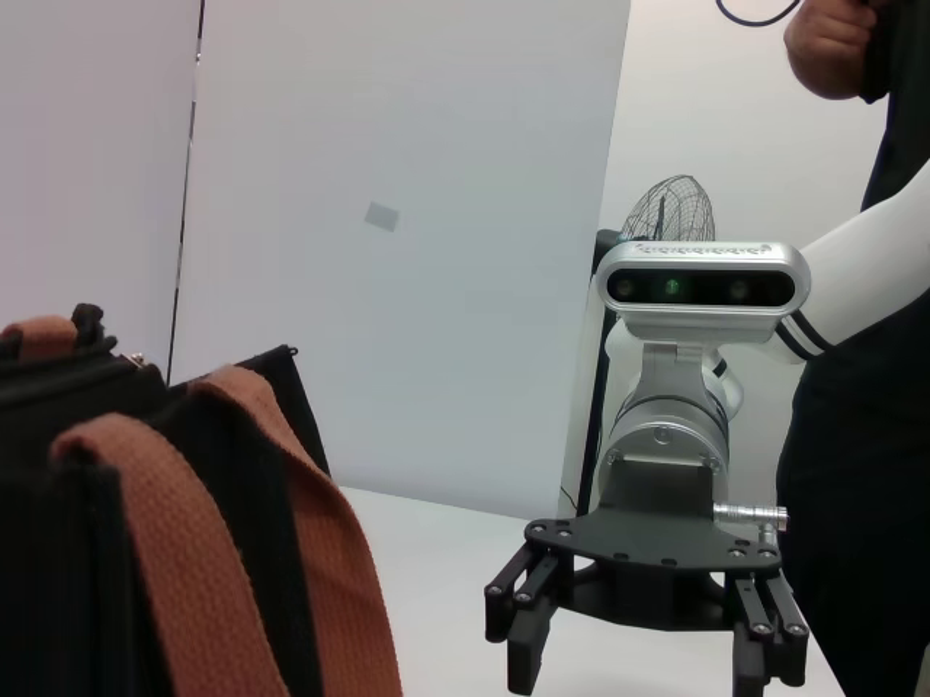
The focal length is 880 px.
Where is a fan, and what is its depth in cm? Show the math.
Position in the image: (673, 211)
Opposite edges: (634, 208), (711, 208)
Size in pixels = 711 - 634 = 77 px
Physical size ≈ 18.4 cm
Depth = focal length * physical size / size in pixels = 880 * 18.4 / 77 = 210.3 cm
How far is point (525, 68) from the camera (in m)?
0.778
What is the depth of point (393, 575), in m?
0.670
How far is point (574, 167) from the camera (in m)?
0.784
